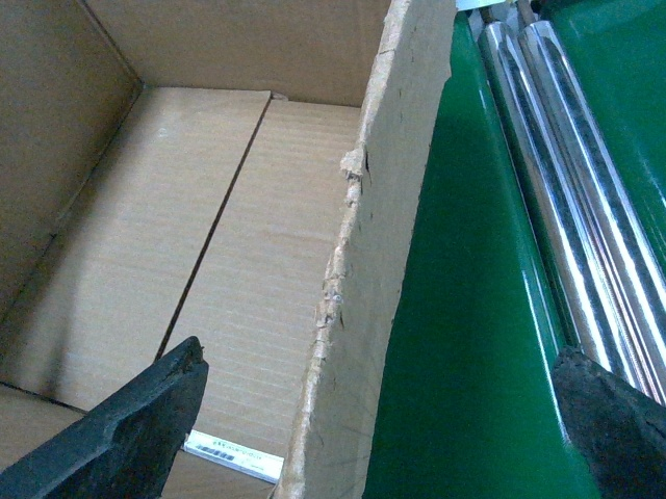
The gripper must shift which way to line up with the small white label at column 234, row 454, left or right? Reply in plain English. For alignment with the small white label at column 234, row 454, the direction of travel is left.
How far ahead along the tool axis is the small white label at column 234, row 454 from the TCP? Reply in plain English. Along where the gripper points, the separation between its tips and the small white label at column 234, row 454 is 8.2cm.
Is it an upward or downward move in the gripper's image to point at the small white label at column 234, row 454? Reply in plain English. Per the wrist feed, pointing the jaws at the small white label at column 234, row 454 needs a move down.
